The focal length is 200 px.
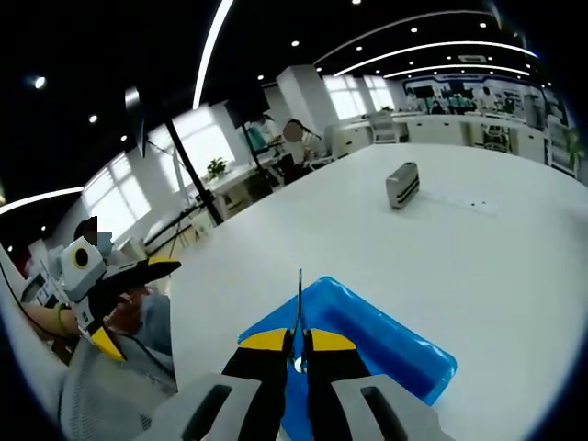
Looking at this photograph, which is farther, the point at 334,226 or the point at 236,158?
the point at 236,158

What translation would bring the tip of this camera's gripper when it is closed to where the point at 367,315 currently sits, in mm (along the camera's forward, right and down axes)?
(32, 61, 11)

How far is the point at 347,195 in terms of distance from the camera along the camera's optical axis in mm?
500

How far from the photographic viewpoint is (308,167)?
2.10m

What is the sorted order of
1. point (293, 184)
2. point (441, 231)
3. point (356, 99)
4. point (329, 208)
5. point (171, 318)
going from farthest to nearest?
point (356, 99) > point (293, 184) > point (329, 208) > point (171, 318) > point (441, 231)

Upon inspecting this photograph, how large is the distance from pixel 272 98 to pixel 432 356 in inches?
200.61

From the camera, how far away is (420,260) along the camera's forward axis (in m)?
0.23

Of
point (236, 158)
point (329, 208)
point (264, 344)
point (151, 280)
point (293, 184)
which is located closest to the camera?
point (264, 344)

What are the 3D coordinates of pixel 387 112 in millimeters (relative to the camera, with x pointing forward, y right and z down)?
(2076, 1260, -1709)

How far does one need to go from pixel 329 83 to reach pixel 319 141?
388.3 centimetres

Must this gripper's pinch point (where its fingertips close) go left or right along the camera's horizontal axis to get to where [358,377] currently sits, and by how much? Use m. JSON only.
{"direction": "right", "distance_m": 0.019}

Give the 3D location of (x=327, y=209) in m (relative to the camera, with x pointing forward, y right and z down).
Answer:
(0.472, 0.077, -0.066)

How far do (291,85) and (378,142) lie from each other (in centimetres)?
216.0

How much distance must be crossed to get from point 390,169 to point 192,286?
66.8cm

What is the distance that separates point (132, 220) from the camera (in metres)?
3.03

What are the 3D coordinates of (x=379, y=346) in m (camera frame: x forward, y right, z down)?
(0.156, 0.082, 0.110)

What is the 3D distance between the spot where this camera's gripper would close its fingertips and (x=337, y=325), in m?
0.10

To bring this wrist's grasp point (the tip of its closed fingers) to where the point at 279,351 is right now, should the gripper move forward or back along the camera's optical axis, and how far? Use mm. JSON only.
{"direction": "back", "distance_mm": 51}

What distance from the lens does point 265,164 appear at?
6.677 ft

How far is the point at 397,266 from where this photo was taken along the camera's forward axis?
0.796 ft

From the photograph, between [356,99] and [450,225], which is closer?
[450,225]

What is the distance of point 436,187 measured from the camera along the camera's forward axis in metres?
0.37

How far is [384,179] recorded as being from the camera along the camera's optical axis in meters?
0.51

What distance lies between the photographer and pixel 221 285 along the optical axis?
360 mm

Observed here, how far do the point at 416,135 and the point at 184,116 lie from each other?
432.8cm

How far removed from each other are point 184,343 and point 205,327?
52mm

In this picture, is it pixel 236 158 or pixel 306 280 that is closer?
pixel 306 280
